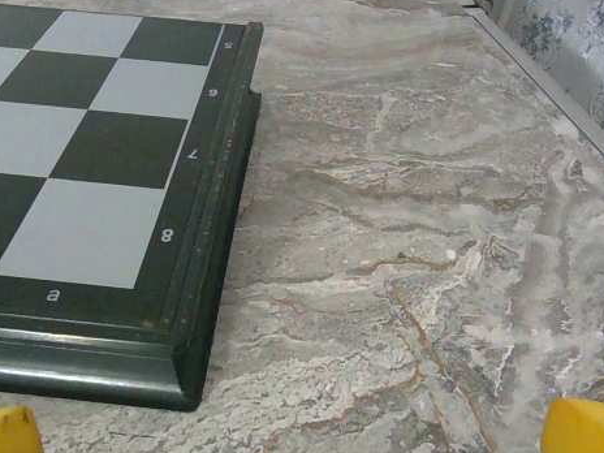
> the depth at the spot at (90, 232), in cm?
Somewhere near 15.4 centimetres.
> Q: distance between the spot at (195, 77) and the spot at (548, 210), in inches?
My estimate is 6.7 inches.
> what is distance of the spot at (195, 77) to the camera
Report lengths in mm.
216 millimetres, roughly.
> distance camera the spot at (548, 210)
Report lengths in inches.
Estimated at 9.3 inches.
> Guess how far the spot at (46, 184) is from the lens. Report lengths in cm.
Maybe 16.6 centimetres.
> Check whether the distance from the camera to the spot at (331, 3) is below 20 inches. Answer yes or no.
Yes
